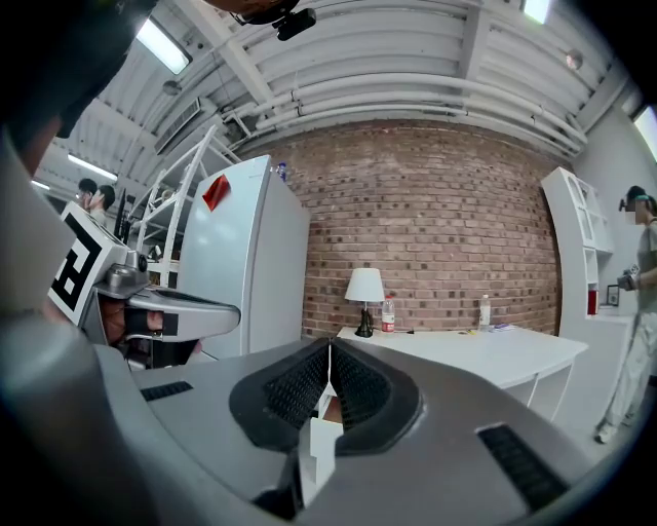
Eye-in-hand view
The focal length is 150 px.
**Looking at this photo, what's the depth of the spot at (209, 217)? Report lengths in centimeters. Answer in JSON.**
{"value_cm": 56.9}

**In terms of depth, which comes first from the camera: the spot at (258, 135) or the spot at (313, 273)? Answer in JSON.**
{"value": "spot at (313, 273)"}

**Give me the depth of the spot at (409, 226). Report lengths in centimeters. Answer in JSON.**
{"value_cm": 92.2}

